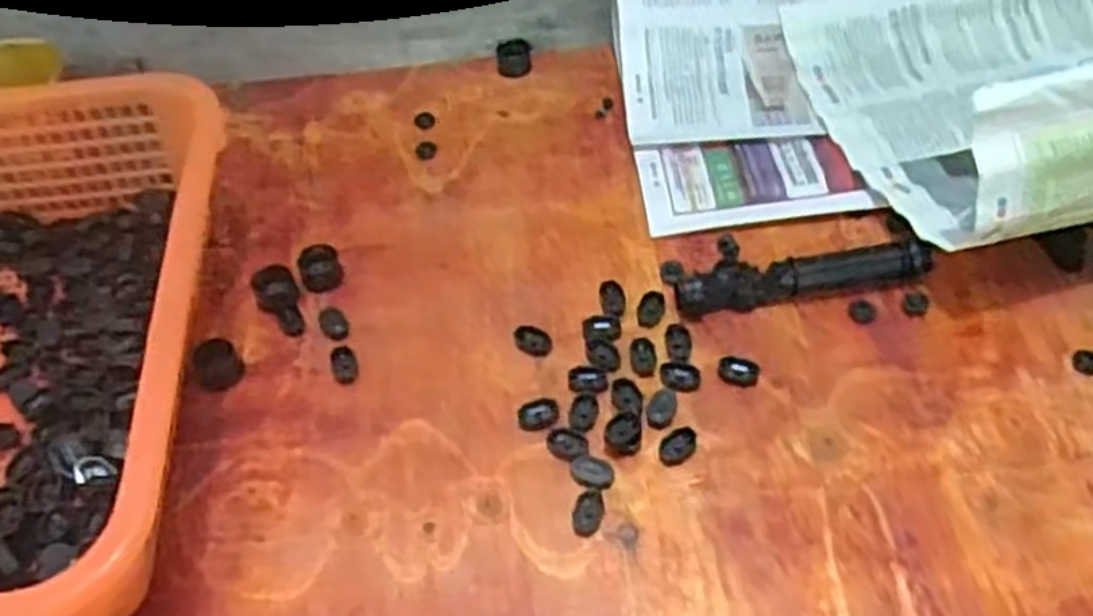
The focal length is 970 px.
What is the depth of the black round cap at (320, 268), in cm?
59.0
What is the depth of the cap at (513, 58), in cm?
71.5
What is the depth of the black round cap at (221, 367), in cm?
54.7
